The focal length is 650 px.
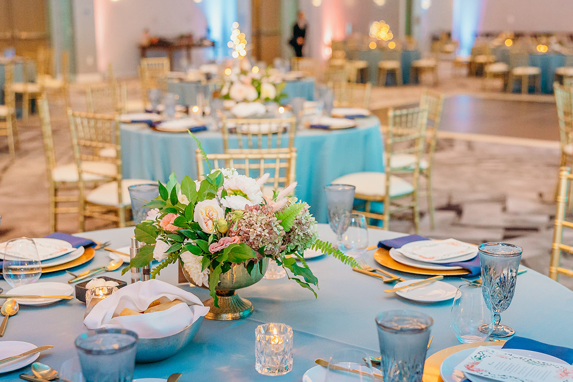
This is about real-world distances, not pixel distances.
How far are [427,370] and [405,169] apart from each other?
124 inches

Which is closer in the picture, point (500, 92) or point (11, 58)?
point (11, 58)

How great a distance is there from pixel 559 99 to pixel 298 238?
13.0ft

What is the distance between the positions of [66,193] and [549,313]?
4.76 m

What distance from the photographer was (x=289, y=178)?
8.94 feet

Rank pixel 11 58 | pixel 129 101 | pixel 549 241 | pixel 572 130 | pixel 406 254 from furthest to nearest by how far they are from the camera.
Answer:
1. pixel 11 58
2. pixel 129 101
3. pixel 572 130
4. pixel 549 241
5. pixel 406 254

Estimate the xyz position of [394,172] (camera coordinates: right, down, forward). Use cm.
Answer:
(80, -13, 482)

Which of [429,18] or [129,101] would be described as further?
[429,18]

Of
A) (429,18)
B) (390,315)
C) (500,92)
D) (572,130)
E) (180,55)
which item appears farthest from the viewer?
(429,18)

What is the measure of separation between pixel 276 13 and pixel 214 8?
6.71ft

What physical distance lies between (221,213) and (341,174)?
2.85m

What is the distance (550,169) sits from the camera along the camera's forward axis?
248 inches

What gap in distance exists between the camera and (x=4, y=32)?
13049mm

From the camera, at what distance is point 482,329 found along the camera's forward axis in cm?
134

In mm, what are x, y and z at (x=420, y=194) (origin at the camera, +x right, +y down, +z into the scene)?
(1127, 26, 5487)

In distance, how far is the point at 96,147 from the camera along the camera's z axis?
13.5ft

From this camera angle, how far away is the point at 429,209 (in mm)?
4433

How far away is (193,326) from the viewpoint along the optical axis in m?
1.29

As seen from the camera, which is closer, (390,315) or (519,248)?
(390,315)

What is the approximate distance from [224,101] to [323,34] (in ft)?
45.5

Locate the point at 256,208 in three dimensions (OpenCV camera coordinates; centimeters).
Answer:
(-6, 4, 140)

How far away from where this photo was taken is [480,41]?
16.0 meters

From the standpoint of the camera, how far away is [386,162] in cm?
418
